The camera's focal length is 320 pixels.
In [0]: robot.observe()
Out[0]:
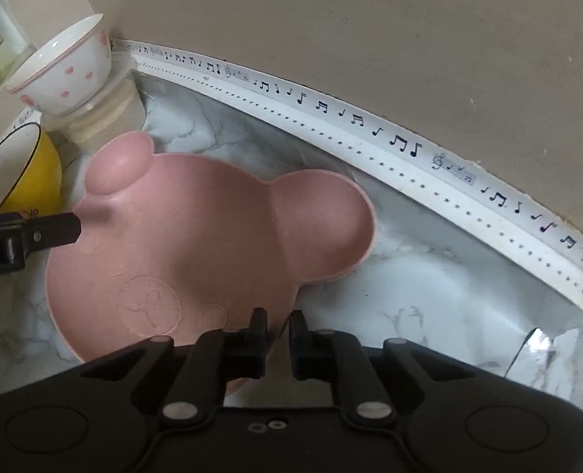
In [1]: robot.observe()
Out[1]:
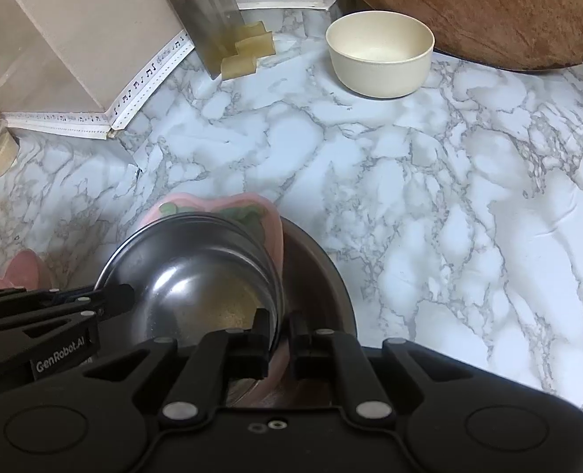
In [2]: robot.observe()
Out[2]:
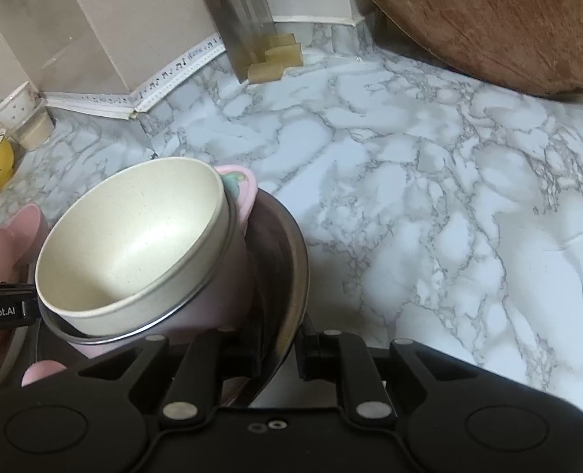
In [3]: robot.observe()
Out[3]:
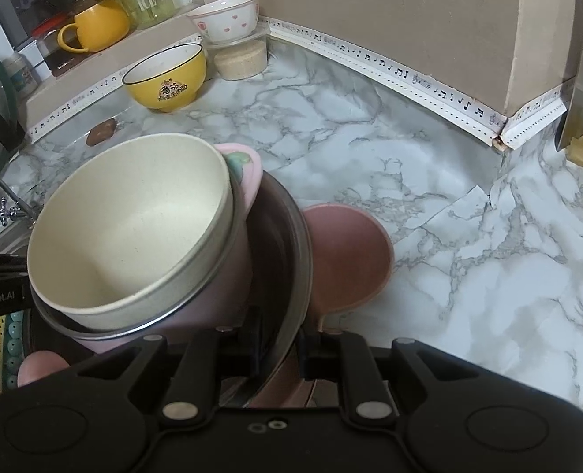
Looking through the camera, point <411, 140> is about 30.7 centimeters away.
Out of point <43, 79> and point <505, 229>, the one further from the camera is point <43, 79>.
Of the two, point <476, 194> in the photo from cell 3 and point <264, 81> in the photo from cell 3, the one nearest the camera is point <476, 194> in the photo from cell 3.
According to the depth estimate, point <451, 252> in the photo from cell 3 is 21.9 centimeters from the camera.
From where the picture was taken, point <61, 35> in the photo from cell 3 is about 34.2 centimeters away.
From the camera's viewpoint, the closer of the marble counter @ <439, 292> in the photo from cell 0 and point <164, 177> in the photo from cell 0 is the marble counter @ <439, 292> in the photo from cell 0.
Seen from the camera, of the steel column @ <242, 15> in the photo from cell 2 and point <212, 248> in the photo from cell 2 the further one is the steel column @ <242, 15> in the photo from cell 2.
